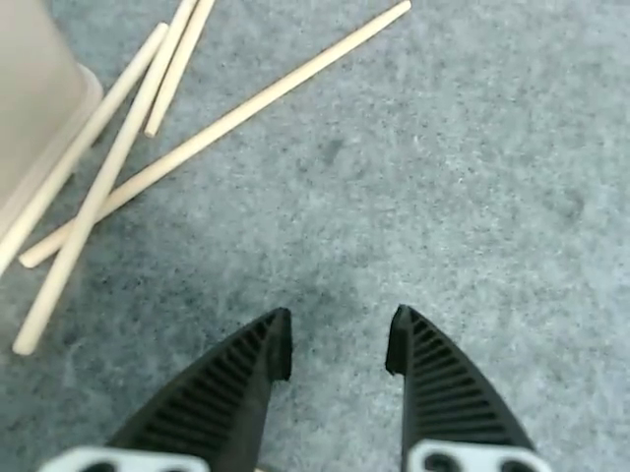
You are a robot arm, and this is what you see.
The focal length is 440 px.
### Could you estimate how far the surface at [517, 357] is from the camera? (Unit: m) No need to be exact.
0.15 meters

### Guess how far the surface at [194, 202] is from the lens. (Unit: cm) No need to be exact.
16 centimeters

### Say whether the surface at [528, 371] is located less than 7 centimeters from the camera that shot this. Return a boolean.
false

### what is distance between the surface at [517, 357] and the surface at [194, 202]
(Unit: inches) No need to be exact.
5 inches

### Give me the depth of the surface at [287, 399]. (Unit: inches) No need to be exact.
5 inches

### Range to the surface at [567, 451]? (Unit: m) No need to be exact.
0.14 meters

